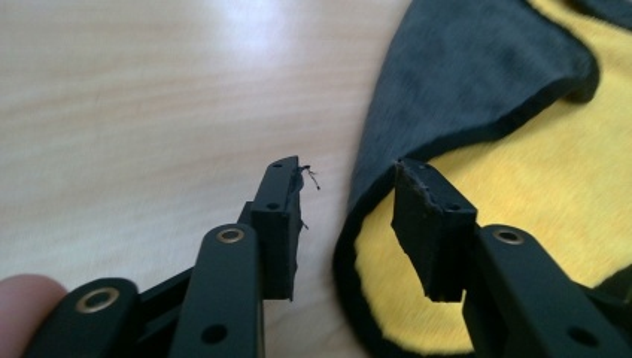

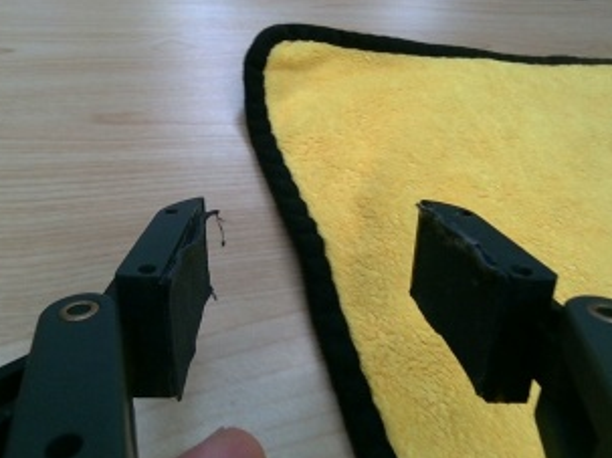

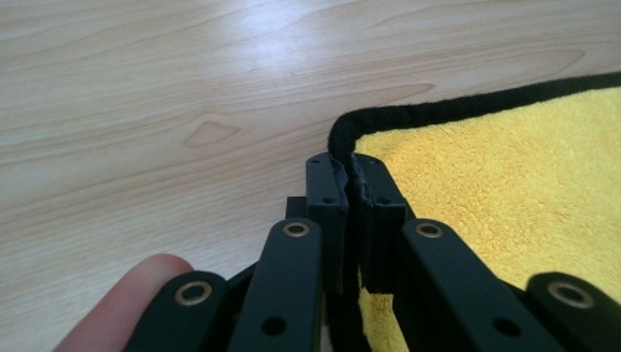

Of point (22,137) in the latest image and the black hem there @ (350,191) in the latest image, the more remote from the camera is point (22,137) in the latest image.
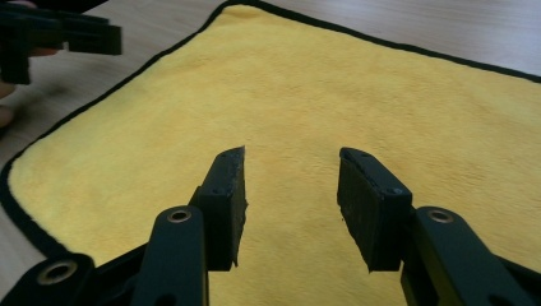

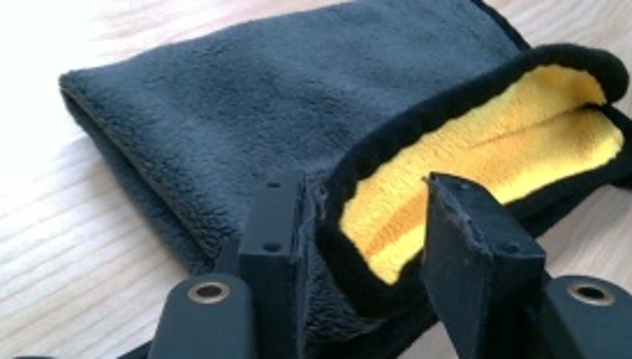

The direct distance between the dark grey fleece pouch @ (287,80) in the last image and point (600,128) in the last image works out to 133 mm.
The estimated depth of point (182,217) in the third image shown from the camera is 107 mm.
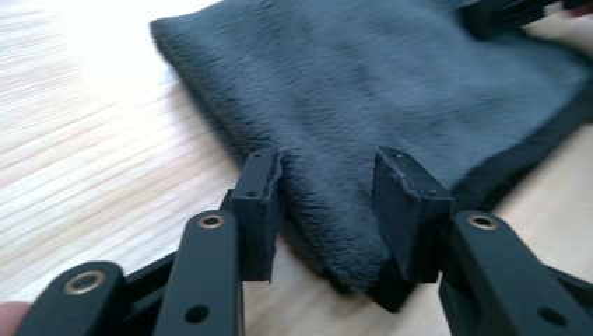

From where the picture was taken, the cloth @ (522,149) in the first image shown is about 172 mm away.
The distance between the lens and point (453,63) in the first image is 193 mm.
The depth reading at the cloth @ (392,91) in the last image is 145 mm.
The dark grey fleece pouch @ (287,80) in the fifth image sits 188 mm from the camera.
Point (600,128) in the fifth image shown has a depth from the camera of 211 mm.
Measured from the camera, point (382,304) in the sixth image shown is 93 mm away.
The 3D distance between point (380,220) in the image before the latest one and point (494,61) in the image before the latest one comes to 123 mm.
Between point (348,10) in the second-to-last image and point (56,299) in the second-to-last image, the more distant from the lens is point (348,10) in the second-to-last image.
